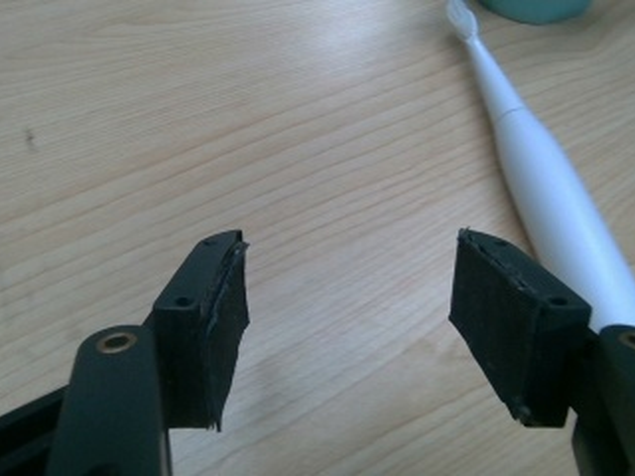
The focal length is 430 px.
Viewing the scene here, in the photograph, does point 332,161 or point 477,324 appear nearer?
point 477,324

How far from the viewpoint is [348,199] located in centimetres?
18.4

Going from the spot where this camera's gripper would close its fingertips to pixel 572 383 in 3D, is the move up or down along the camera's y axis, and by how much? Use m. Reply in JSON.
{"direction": "down", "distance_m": 0.017}

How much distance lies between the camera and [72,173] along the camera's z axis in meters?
0.185

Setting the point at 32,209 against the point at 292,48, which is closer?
the point at 32,209

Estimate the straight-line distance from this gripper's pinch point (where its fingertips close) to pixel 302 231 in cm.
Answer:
6.4

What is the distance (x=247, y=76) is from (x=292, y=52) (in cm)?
3.0

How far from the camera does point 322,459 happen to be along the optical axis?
0.444 ft

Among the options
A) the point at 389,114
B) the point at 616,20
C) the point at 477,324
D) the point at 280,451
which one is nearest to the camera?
the point at 477,324

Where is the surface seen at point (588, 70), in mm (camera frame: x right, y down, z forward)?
(143, -89, 230)

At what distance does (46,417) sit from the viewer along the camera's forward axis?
62mm

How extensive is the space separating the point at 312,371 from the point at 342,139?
4.18 inches

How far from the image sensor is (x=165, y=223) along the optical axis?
17.5 centimetres

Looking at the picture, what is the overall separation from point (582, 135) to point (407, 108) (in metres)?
0.083

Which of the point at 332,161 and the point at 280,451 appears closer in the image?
the point at 280,451

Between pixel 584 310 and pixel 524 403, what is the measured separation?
0.019m

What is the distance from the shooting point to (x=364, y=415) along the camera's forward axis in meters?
0.142

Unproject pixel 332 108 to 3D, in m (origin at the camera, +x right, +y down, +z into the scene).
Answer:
(0.007, -0.063, 0.210)

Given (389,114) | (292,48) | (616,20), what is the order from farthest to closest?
(616,20) > (292,48) > (389,114)

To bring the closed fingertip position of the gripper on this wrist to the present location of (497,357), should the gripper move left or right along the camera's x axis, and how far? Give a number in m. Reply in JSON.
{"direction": "right", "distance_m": 0.028}

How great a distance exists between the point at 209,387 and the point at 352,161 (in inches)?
5.49

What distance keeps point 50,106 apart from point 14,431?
192mm

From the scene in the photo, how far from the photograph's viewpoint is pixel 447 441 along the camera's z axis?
13.9 cm

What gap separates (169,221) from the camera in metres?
0.175

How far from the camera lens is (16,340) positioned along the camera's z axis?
5.87 inches

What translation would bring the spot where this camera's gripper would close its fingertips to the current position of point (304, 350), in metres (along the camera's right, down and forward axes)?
(-0.011, 0.032, 0.038)

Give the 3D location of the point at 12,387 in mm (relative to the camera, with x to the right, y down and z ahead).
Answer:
(-103, 51, 141)
